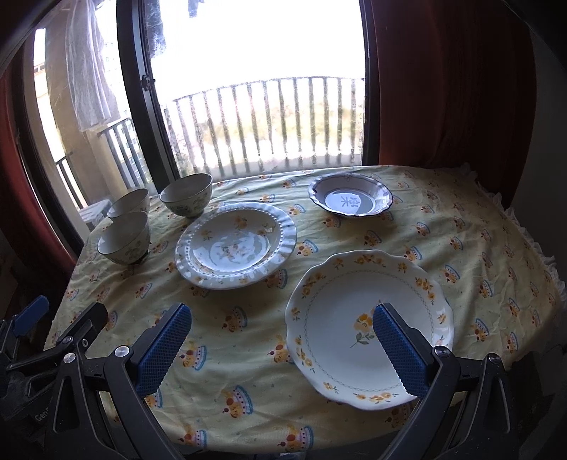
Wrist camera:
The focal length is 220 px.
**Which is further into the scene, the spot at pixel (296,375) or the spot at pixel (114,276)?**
The spot at pixel (114,276), by depth.

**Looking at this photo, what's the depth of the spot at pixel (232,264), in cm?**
About 33.9 cm.

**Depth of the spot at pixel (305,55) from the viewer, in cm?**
50.9 cm or so.

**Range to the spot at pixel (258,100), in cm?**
Estimated at 61.0 cm.

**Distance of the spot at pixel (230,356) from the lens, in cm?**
23.9 cm or so.

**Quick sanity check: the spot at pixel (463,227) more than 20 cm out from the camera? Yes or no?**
Yes.

